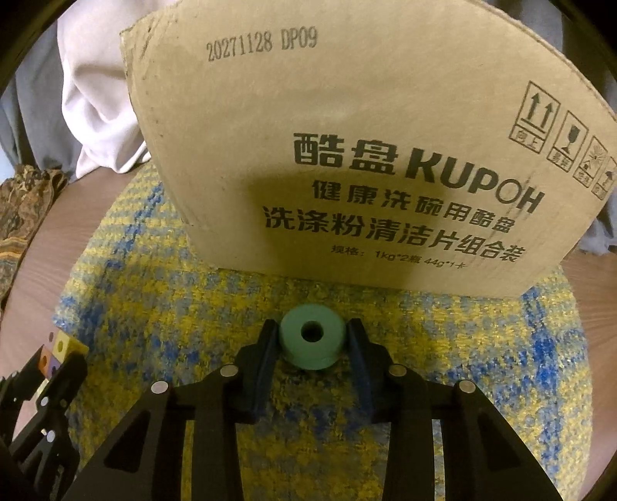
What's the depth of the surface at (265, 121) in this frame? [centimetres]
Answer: About 6 centimetres
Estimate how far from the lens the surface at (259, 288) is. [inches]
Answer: About 6 inches
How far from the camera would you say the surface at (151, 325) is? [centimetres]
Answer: About 13 centimetres
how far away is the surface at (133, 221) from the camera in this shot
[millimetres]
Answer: About 189 millimetres
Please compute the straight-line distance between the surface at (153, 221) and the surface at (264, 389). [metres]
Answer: About 0.19 metres
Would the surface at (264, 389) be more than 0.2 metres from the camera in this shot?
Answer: No
